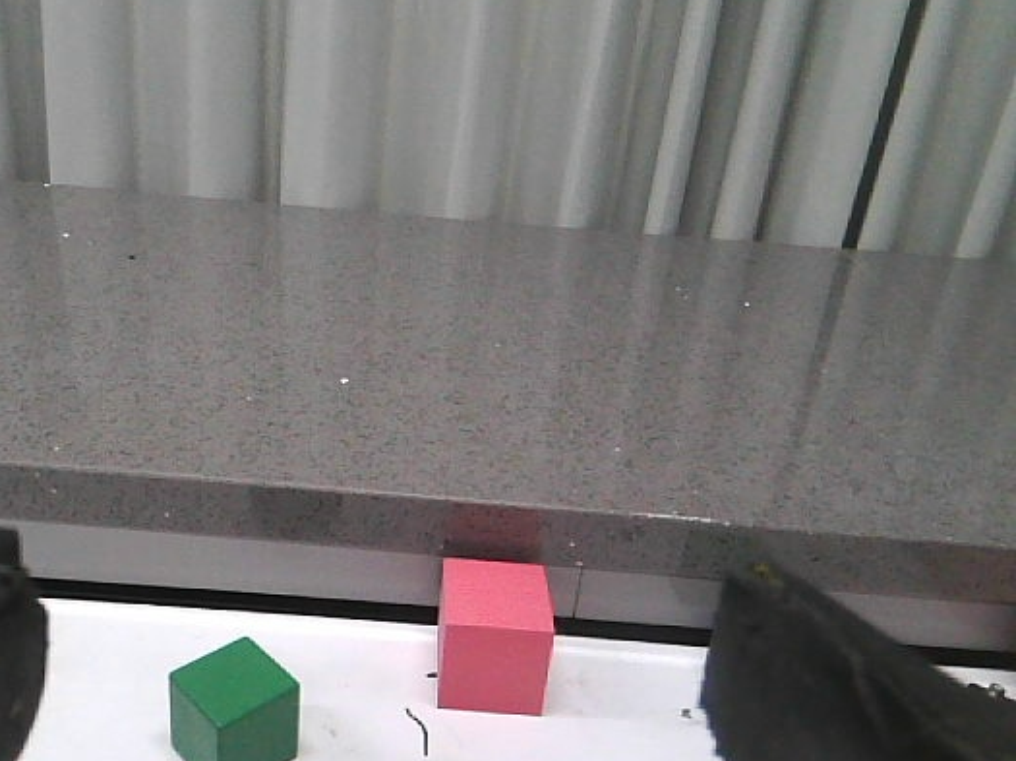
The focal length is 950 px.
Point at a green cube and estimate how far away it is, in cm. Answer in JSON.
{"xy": [233, 713], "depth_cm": 45.5}
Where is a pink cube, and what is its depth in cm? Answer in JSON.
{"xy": [494, 636], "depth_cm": 50.8}
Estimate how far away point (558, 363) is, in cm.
75.0
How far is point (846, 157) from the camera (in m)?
1.09
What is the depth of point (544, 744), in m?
0.52
